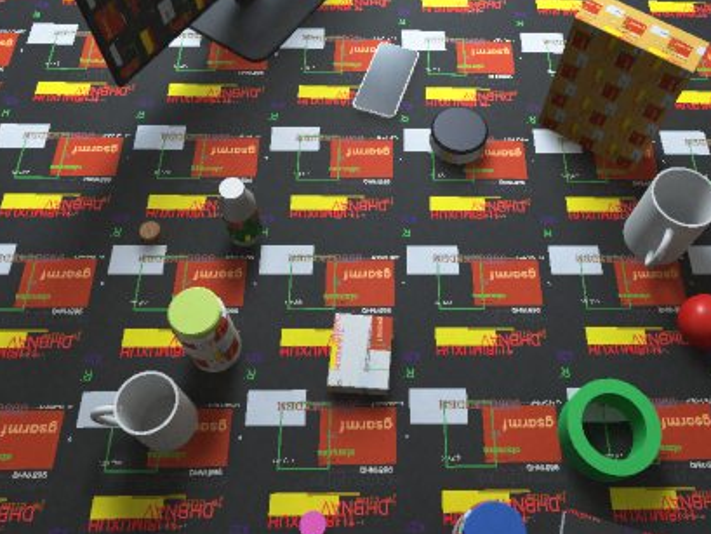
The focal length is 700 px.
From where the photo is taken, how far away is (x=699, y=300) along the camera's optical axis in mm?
865

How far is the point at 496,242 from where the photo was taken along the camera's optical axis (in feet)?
3.17

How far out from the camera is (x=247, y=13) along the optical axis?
3.729 feet

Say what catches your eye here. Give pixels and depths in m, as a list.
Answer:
- can (458, 134): 1.001 m
- box (617, 79): 0.881 m
- mug (152, 409): 0.881 m

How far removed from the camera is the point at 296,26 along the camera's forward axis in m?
1.12

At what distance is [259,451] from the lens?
861mm

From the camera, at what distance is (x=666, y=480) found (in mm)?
833

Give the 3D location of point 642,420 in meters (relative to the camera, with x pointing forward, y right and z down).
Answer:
(0.822, 0.338, 0.180)

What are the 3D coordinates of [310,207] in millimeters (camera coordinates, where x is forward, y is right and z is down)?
(995, -63, -85)

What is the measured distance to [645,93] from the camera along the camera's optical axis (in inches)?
34.34

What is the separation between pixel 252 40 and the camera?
1112 mm
